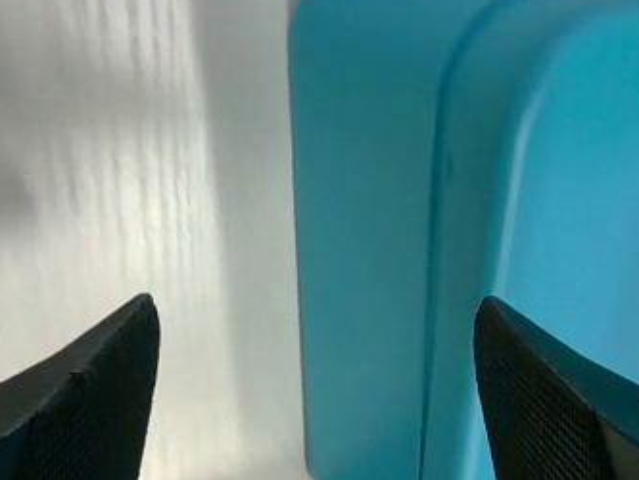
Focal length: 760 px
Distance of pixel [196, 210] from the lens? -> 7.3 inches
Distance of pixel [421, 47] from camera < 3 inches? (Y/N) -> N
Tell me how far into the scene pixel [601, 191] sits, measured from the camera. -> 6.3 inches
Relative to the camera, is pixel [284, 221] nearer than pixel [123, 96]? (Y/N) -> N
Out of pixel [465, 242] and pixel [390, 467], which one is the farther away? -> pixel [390, 467]
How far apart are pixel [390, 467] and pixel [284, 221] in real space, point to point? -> 2.8 inches
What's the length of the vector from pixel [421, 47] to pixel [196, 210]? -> 2.8 inches
